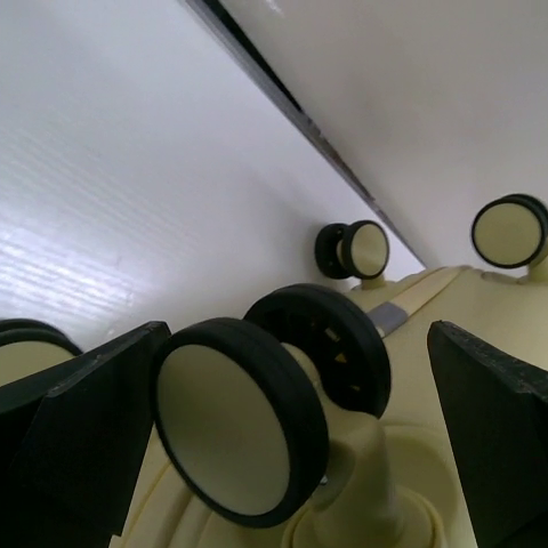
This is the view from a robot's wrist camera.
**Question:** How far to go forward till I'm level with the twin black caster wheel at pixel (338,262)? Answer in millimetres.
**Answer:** ~187 mm

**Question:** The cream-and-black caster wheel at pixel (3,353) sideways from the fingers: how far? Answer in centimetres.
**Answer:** 12.4 cm left

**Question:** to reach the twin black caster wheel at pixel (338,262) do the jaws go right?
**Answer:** Yes

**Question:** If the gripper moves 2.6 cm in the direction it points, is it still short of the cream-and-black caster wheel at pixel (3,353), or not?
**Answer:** No

